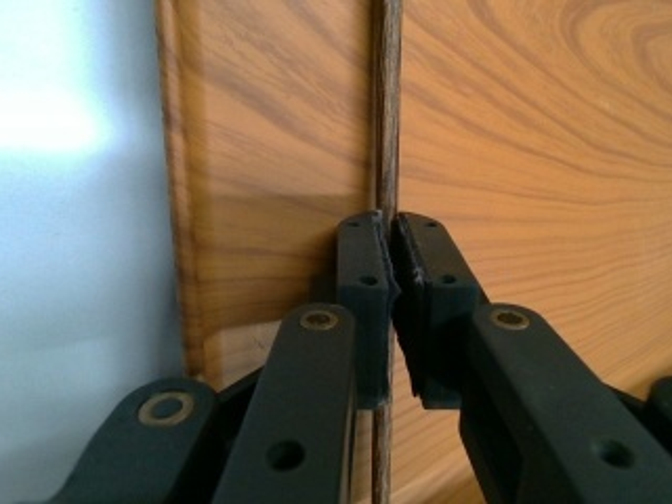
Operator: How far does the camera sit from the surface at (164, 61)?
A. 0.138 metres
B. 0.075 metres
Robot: B
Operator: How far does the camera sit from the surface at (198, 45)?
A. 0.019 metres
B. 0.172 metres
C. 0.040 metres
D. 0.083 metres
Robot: D
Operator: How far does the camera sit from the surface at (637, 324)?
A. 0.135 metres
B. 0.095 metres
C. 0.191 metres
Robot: C
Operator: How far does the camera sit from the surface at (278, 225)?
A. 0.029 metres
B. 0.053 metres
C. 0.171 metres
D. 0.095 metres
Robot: D
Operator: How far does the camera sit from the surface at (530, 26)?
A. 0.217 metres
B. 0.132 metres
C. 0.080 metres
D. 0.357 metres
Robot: B
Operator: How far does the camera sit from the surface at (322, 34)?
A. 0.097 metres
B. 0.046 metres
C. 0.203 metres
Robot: A
